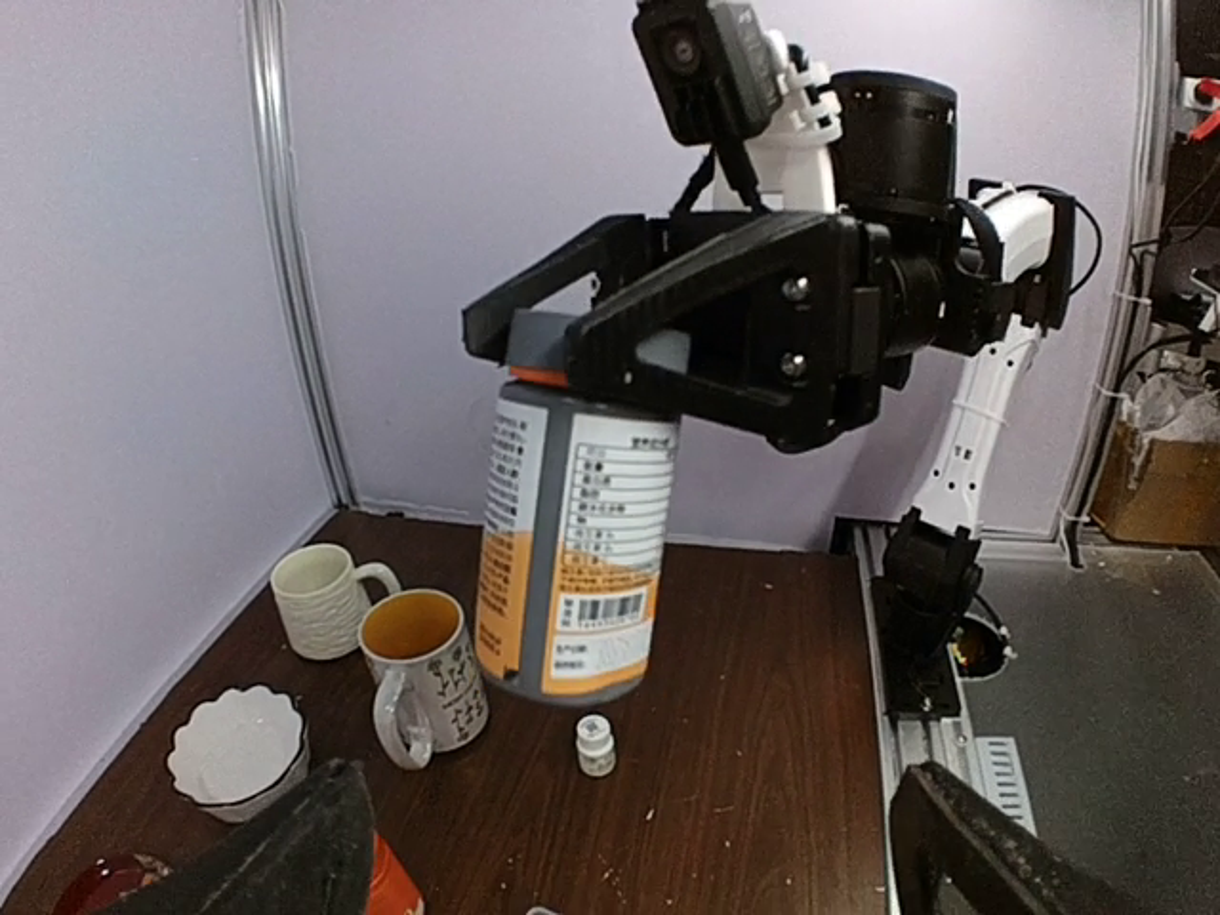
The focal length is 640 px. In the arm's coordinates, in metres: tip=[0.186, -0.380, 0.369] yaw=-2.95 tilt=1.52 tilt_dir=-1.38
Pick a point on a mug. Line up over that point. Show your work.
Mug: at (429, 706)
Where the gripper would land: below the image
Offset right in the image: about -0.177 m
Offset up in the image: about 0.272 m
Image right, in the arm's axes = (cos(yaw), sin(yaw)) = (cos(-2.95), sin(-2.95)) = (-0.982, -0.190)
Image up, in the arm's axes = (-sin(yaw), cos(yaw)) = (0.190, -0.982)
Move = offset right * image right + offset up * image up = -0.177 * (-0.982, -0.190) + 0.272 * (0.190, -0.982) = (0.225, -0.233) m
Target = tip + move = (0.186, -0.380) + (0.225, -0.233) = (0.411, -0.613) m
Length of the move = sqrt(0.225^2 + (-0.233)^2) = 0.324 m
Lined up already (within 0.02 m)? 0.324 >= 0.02, so no
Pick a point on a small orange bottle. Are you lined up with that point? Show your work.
Small orange bottle: at (391, 887)
Where the gripper would land: below the image
Offset right in the image: about -0.169 m
Offset up in the image: about 0.114 m
Image right, in the arm's axes = (cos(yaw), sin(yaw)) = (cos(-2.95), sin(-2.95)) = (-0.982, -0.190)
Image up, in the arm's axes = (-sin(yaw), cos(yaw)) = (0.190, -0.982)
Move = offset right * image right + offset up * image up = -0.169 * (-0.982, -0.190) + 0.114 * (0.190, -0.982) = (0.188, -0.080) m
Target = tip + move = (0.186, -0.380) + (0.188, -0.080) = (0.374, -0.460) m
Length of the move = sqrt(0.188^2 + (-0.080)^2) = 0.204 m
Lined up (within 0.02 m)? 0.204 >= 0.02, so no
